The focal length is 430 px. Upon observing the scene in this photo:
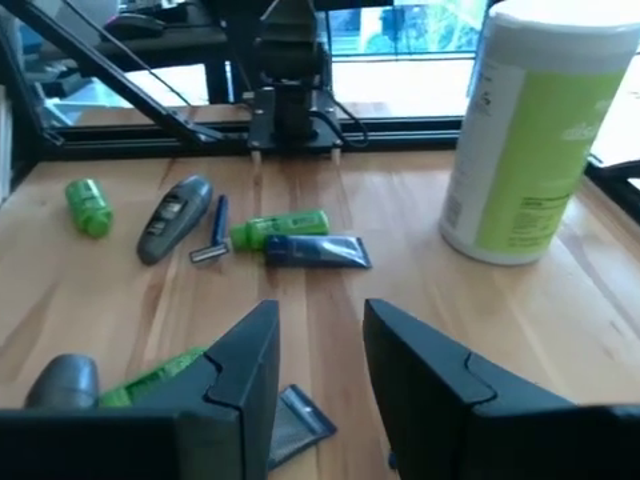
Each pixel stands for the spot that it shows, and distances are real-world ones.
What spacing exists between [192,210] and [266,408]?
1.255ft

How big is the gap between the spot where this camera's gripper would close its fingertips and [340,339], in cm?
24.8

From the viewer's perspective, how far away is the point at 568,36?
299mm

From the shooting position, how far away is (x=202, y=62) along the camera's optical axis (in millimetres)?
844

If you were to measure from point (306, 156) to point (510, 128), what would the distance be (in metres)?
0.288

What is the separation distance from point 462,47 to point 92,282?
3.535 meters

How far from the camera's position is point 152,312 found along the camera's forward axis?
362 mm

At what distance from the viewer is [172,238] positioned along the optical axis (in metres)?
0.415

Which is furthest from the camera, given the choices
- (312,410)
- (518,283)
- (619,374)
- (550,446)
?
(518,283)

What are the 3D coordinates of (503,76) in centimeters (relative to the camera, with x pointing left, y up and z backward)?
(-13.7, 12.3, -33.3)

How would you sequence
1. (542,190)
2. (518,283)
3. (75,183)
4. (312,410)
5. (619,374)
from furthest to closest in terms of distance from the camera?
(75,183), (518,283), (542,190), (619,374), (312,410)

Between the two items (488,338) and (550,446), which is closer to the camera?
(550,446)

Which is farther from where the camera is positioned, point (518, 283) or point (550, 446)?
point (518, 283)

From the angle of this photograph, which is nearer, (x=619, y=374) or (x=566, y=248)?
(x=619, y=374)

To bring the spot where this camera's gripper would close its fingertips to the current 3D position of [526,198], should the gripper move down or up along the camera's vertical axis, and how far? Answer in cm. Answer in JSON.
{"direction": "up", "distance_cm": 5.4}

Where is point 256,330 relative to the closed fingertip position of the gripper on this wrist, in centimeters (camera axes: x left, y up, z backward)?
(1.5, 0.1, 2.7)

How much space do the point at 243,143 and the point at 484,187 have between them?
0.321m

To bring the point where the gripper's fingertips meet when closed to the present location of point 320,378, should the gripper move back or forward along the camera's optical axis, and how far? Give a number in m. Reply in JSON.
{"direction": "forward", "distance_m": 0.212}

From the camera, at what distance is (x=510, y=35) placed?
12.56 inches

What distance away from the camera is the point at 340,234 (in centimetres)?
45.6

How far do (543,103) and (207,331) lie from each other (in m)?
0.311

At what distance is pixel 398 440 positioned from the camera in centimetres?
8.4

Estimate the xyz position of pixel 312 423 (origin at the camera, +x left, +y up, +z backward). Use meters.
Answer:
(0.005, -0.122, -0.287)

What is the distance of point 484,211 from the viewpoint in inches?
15.56

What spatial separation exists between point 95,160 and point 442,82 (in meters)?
2.955

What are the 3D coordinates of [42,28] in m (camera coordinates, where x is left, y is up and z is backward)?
(0.317, 0.241, -0.463)

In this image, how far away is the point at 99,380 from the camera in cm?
31.0
